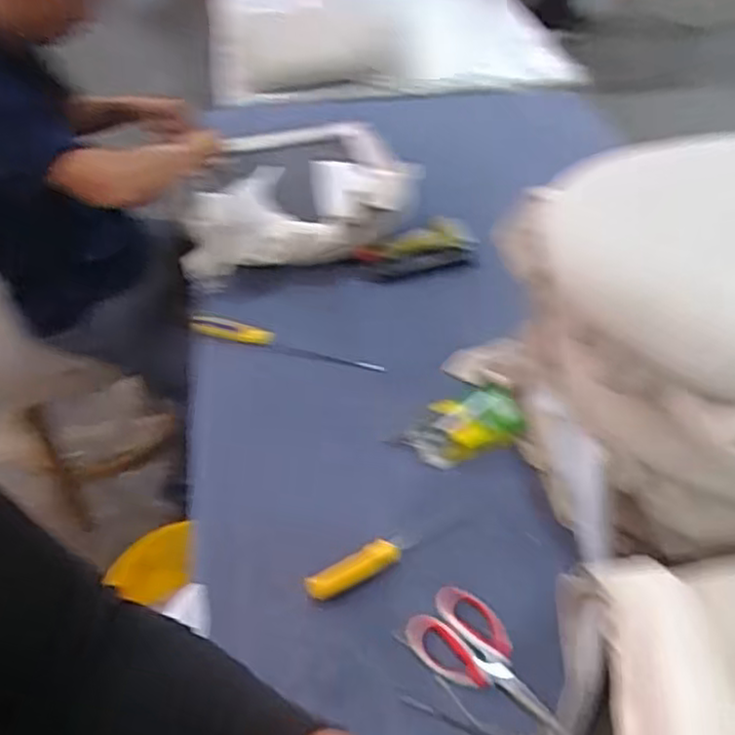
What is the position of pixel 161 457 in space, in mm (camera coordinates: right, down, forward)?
(-567, 248, 1941)

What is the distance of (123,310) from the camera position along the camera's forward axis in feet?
4.671

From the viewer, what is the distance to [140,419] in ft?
6.568

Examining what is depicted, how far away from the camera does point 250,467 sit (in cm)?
101.2

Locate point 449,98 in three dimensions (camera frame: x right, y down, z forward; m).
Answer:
(0.232, -0.756, 1.987)

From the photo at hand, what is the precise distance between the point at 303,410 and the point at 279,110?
1168mm

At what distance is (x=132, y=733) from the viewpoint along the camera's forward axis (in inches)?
14.50

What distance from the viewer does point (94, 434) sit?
200.6 cm

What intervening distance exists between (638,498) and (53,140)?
1.117m

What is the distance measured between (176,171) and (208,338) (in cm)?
37.5

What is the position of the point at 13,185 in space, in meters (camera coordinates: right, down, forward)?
(-0.664, -0.341, 1.324)

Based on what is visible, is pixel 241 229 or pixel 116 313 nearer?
pixel 241 229

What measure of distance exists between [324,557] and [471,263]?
0.650m

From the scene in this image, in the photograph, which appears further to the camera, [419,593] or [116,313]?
[116,313]

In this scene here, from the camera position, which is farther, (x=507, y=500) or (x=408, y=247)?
(x=408, y=247)

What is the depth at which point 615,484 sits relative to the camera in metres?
0.848

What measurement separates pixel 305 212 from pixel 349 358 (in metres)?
0.317

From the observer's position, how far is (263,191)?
133.1 centimetres

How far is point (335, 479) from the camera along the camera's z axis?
3.266ft

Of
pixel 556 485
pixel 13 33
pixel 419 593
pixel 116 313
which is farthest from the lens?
pixel 116 313

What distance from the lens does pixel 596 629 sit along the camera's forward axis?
1.716 feet

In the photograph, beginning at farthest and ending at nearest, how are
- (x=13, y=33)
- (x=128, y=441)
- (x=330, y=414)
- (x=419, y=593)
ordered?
1. (x=128, y=441)
2. (x=13, y=33)
3. (x=330, y=414)
4. (x=419, y=593)

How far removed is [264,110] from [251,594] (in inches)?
58.05
